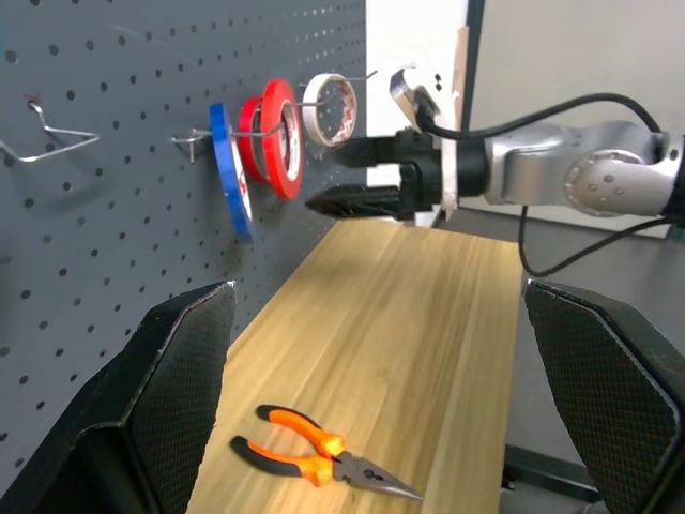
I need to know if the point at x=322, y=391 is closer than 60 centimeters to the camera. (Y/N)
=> Y
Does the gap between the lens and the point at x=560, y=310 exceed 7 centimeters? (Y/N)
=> Y
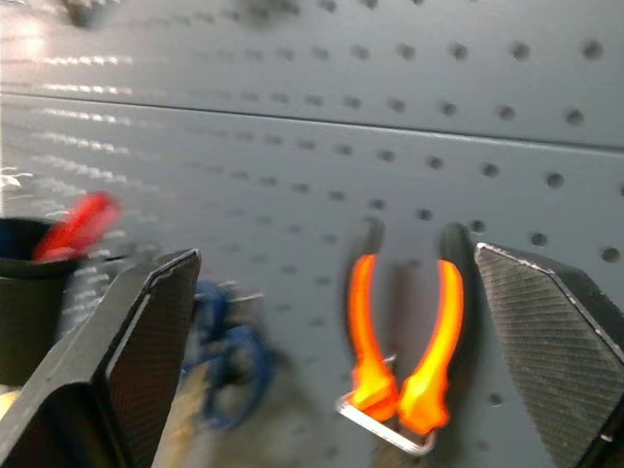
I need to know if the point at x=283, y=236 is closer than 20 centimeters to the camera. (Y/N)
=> N
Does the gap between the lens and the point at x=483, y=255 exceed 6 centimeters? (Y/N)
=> Y
